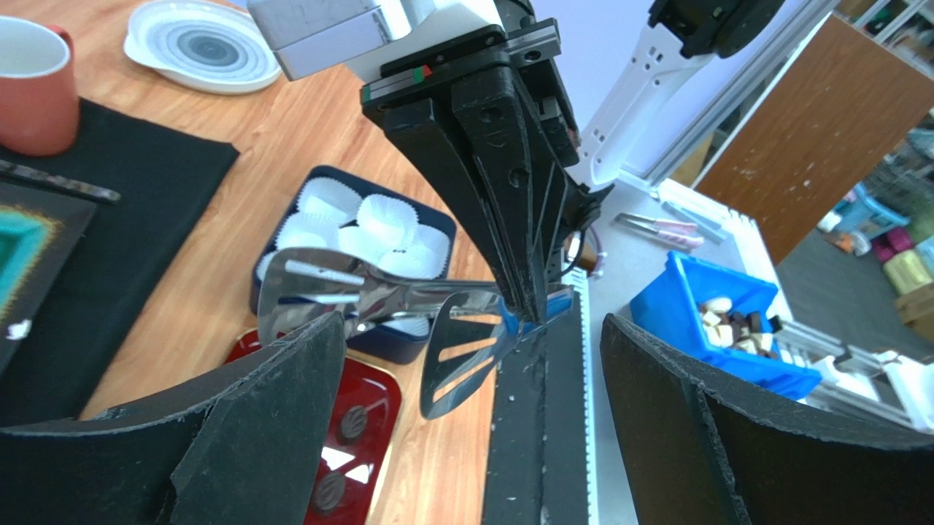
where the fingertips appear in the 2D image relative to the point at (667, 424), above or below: above
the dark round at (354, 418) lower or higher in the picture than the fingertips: lower
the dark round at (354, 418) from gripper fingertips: 33.2 cm
